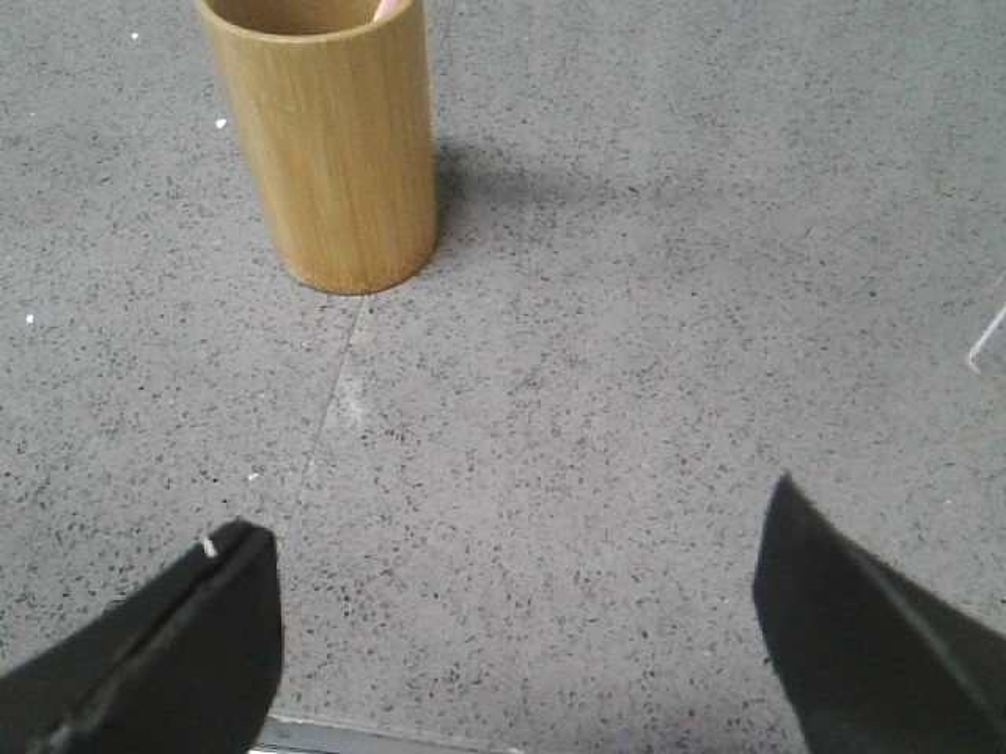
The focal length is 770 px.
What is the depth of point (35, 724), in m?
0.066
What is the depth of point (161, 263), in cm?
37.7
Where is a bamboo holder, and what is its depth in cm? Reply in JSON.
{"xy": [326, 85], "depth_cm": 27.3}
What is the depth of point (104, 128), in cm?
43.7
